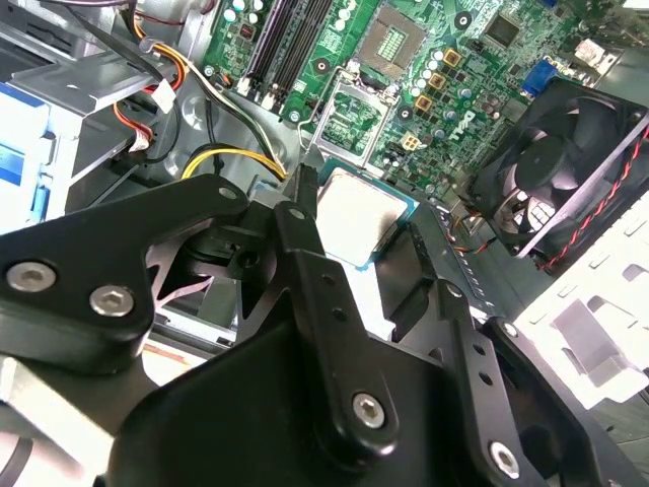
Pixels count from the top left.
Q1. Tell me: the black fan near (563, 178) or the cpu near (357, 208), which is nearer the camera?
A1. cpu

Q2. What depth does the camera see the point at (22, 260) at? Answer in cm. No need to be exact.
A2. 6

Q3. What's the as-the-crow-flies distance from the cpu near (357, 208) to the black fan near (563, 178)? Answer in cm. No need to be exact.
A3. 14

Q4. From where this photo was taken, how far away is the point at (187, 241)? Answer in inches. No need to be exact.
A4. 4

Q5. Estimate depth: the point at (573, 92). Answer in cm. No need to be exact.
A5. 24

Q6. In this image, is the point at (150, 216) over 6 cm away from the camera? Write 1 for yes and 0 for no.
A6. 1

